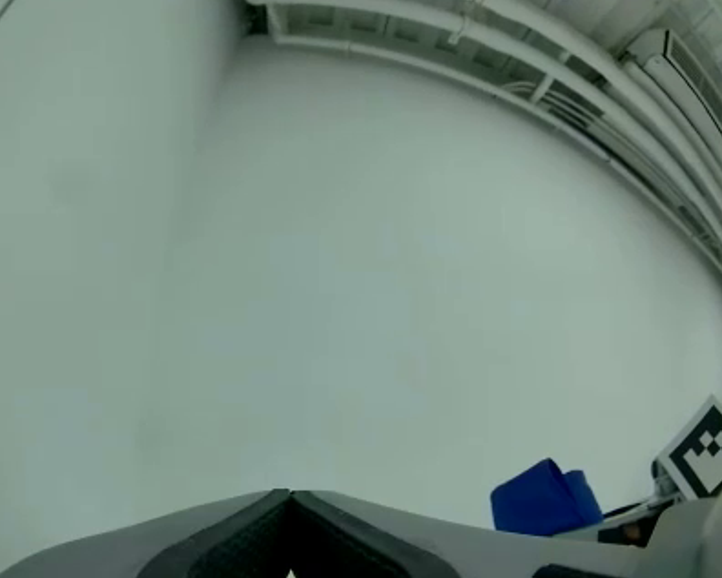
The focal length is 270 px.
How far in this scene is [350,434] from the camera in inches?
31.53

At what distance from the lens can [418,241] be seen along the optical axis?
103.1cm

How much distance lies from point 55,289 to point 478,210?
1350mm

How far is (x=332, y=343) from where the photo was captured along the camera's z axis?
862 mm

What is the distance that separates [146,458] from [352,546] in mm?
990

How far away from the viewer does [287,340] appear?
2.721 ft

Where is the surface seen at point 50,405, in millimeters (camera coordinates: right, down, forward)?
(-608, 199, 288)

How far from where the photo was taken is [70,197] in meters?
0.366

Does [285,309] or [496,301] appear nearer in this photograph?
[285,309]

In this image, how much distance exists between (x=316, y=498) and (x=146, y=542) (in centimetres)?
6.2

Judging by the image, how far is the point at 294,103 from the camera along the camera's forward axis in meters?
1.098

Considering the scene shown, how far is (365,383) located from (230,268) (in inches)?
22.91

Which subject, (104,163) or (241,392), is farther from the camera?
(241,392)

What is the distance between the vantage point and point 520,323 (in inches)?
41.83

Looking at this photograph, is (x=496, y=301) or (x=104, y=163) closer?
(x=104, y=163)

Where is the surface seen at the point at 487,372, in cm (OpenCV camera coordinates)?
(47.1, 28.2, 97.6)

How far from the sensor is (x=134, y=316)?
627 millimetres

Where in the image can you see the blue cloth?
(542, 500)
